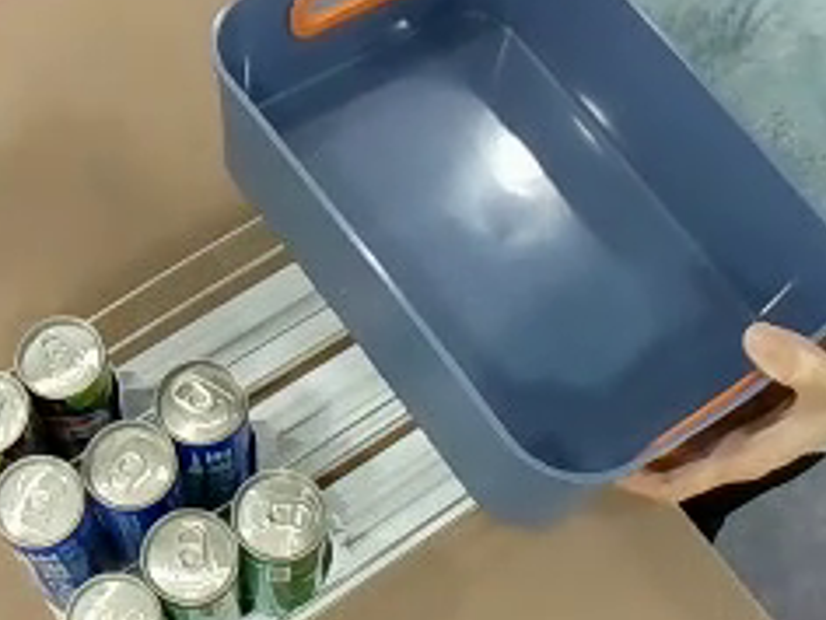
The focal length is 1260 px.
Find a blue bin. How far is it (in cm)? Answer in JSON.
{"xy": [526, 211], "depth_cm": 65.6}
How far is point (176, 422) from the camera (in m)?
0.677
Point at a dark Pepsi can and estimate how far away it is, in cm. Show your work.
Location: (131, 457)
Edge pixels: (115, 423), (149, 526)
Size in the image = √((149 - 115)² + (526 - 423)²) = 108 px
Real size ≈ 5.9 cm
Depth = focal length · real size / size in the image = 1260 · 5.9 / 108 = 68.8 cm
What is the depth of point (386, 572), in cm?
79.9
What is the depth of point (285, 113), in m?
0.651
